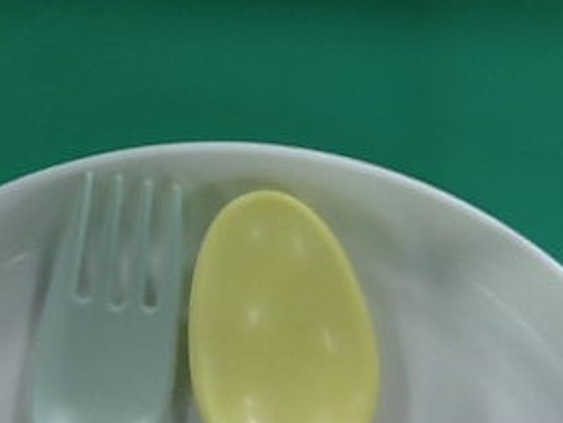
* **the pale grey-green fork at (106,382) camera range (inches):** 6.7
* **depth of the yellow spoon at (286,364) (inches):** 6.6
* **estimated depth of the spot at pixel (104,370) (inches):** 6.7
* **line length the pale grey-green fork at (106,382) to the yellow spoon at (286,364) (inches):** 1.3
* **the spot at pixel (2,30) distance from lens (inches):** 7.4
* **measured depth of the spot at pixel (117,171) (inches):** 6.4
* **depth to the spot at pixel (502,398) (inches):** 6.8
* **depth of the spot at pixel (88,326) (inches):** 6.7
